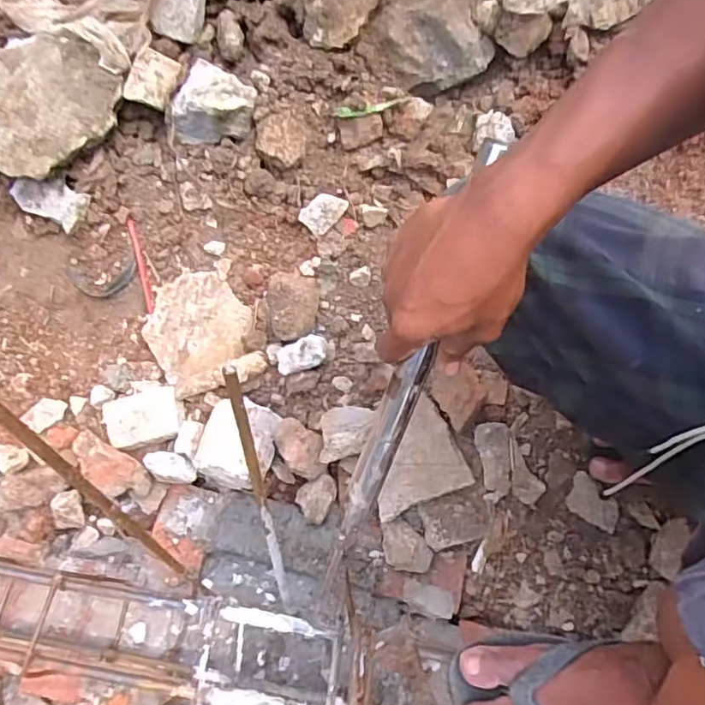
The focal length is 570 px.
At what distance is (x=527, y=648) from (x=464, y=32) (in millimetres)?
709

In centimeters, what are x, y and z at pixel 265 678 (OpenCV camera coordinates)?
(-10.4, 38.9, 68.9)

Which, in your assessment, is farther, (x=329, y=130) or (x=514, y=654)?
(x=329, y=130)

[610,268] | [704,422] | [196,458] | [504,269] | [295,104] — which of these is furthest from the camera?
[295,104]

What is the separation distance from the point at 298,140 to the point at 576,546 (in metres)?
0.66

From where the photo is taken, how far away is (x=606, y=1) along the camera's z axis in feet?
2.35

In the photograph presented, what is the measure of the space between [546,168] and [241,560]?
2.030ft

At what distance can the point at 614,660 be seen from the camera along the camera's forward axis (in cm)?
47.8

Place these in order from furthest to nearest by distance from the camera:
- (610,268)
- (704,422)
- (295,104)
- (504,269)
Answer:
(295,104) > (610,268) > (704,422) > (504,269)

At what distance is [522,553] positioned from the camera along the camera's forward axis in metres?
0.75

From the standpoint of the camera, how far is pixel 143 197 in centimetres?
81.2

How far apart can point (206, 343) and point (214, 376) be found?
57mm

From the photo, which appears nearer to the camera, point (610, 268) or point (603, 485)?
point (610, 268)

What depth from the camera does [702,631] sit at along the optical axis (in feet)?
0.60

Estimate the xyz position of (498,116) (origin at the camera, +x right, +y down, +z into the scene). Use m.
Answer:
(0.194, -0.315, 0.770)

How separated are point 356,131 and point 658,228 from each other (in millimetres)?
430

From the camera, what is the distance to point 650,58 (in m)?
0.33

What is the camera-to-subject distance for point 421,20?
74.3cm

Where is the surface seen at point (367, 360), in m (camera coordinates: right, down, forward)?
(0.020, 0.010, 0.792)

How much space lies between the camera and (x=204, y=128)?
78.4cm

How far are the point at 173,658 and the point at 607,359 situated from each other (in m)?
0.60

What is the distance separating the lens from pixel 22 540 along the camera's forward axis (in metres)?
0.74
